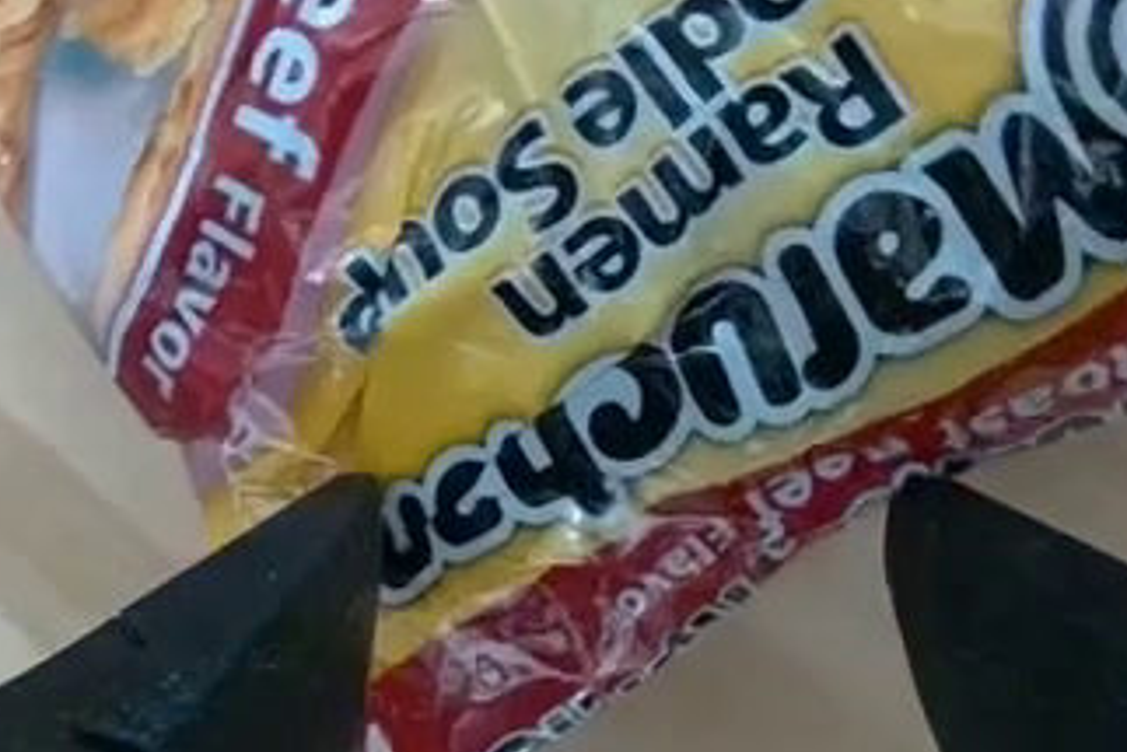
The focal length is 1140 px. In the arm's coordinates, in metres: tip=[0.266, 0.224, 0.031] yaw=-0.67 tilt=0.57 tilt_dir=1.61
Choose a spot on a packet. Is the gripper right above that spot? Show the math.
Packet: pixel (845, 103)
Spot straight below the gripper: (667, 538)
Gap right in the picture ~ 0.020 m
Gap up in the picture ~ 0.036 m
Picture right, in the arm's axes = (cos(yaw), sin(yaw)) = (cos(-0.67), sin(-0.67)) = (0.784, -0.621)
Picture up, in the arm's axes = (-sin(yaw), cos(yaw)) = (0.621, 0.784)
Move = gap right * picture right + gap up * picture up = 0.020 * (0.784, -0.621) + 0.036 * (0.621, 0.784) = (0.038, 0.016) m
New position = tip + move = (0.266, 0.224) + (0.038, 0.016) = (0.304, 0.240) m
Distance to move = sqrt(0.038**2 + 0.016**2) = 0.041 m
Lined up (within 0.02 m)? 0.041 >= 0.02, so no
